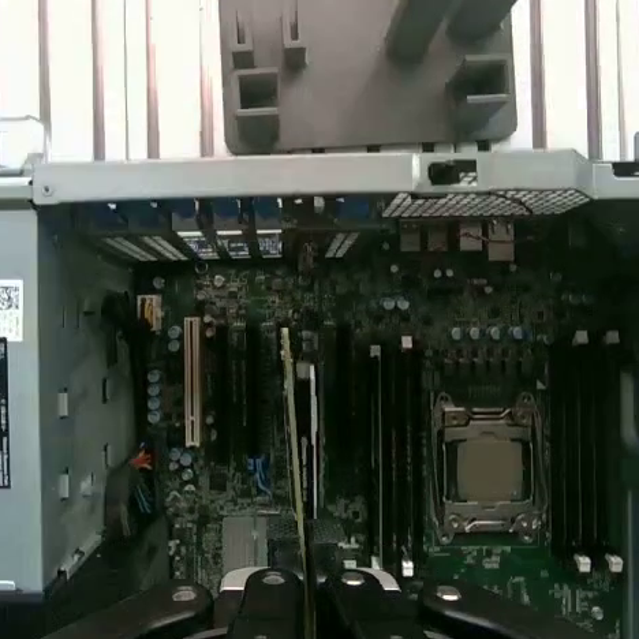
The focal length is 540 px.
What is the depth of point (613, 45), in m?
0.38
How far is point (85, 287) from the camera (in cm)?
28.3
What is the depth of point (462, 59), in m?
0.38
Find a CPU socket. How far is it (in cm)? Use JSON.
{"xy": [486, 449], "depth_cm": 36.1}
